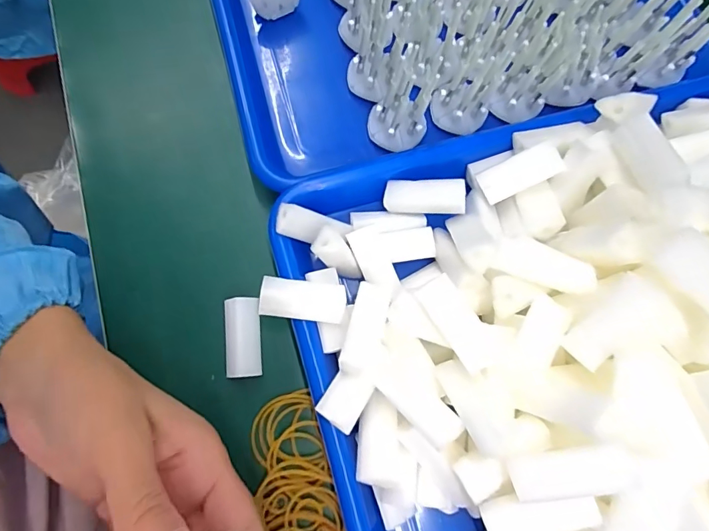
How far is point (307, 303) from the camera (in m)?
0.233
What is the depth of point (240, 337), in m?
0.255
